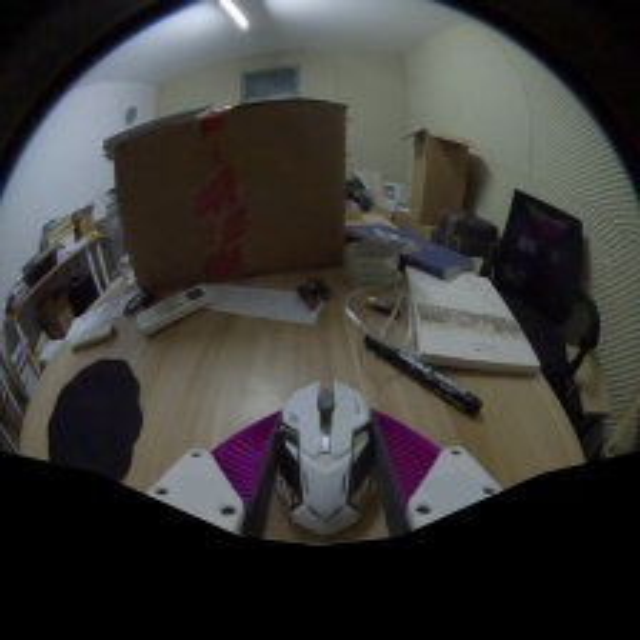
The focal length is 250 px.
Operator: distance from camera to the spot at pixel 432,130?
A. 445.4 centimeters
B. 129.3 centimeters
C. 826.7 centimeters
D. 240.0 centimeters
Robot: B. 129.3 centimeters
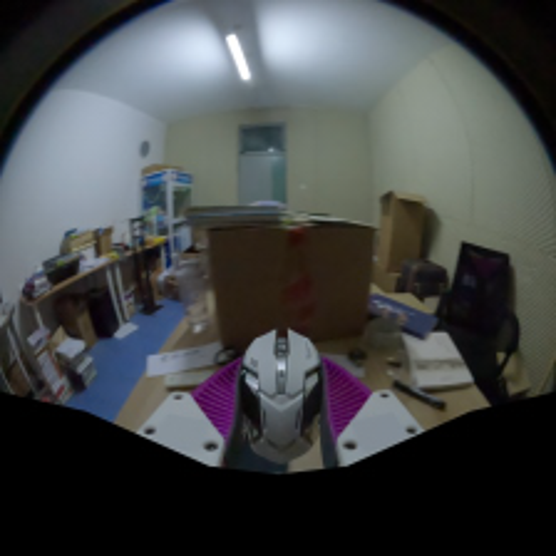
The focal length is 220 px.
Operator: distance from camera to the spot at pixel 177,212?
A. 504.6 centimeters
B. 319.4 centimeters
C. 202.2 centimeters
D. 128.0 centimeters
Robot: B. 319.4 centimeters
